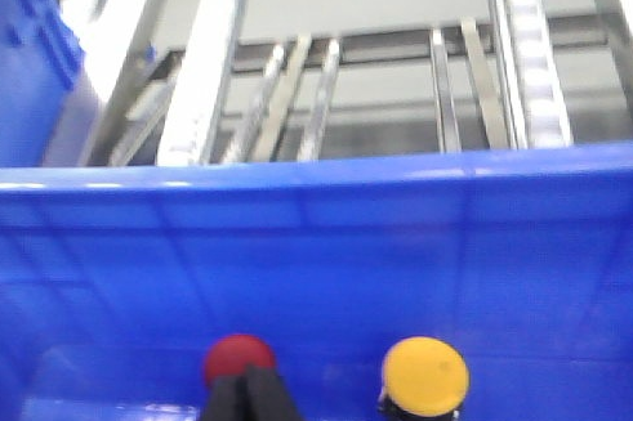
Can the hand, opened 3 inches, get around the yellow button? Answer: Yes.
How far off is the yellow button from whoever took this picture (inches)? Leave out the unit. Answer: 11.1
